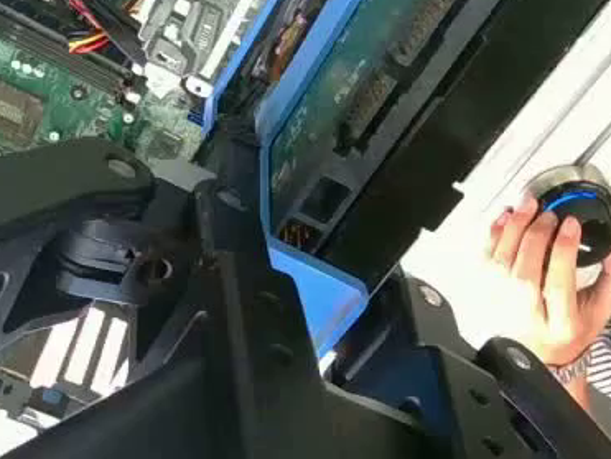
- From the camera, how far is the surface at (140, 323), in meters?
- About 0.109 meters
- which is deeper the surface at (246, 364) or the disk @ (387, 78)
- The disk @ (387, 78)
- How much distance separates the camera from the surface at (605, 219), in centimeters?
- About 48.9 centimeters
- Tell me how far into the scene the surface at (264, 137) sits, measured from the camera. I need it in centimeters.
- About 14.5 centimeters
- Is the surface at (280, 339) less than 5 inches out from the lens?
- Yes
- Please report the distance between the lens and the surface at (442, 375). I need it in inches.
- About 3.8 inches
